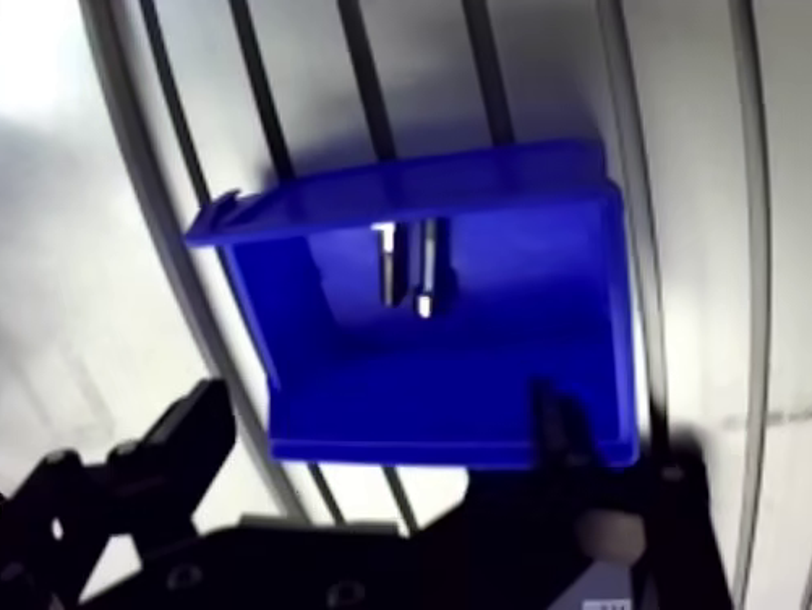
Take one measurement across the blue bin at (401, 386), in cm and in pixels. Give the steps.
Real size ≈ 11.5 cm
Opposite edges: (400, 163), (423, 462)
Size in pixels = √((423 - 400)² + (462 - 163)²) = 300 px
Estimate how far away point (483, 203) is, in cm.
18.4
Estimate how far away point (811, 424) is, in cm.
27.9
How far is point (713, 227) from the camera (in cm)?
24.0
